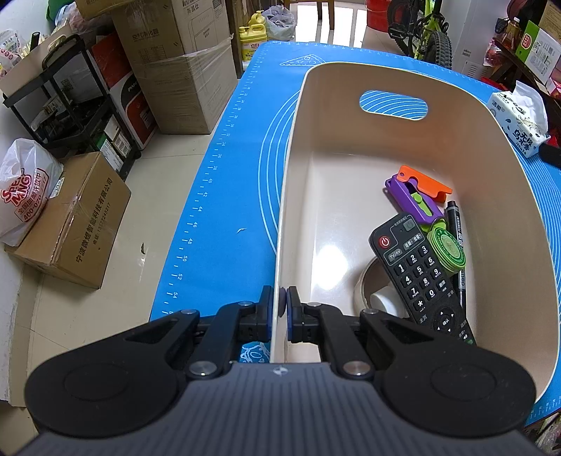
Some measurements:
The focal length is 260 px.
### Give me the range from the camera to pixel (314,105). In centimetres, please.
Pixel (314,105) sits about 24 centimetres away.

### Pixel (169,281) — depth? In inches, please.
Somewhere near 10 inches.

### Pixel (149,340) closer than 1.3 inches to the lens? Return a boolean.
false

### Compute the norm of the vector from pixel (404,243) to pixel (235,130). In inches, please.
Straight line: 10 inches.

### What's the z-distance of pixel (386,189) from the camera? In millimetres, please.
Approximately 283 millimetres.

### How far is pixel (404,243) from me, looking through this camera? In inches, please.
Close to 7 inches.

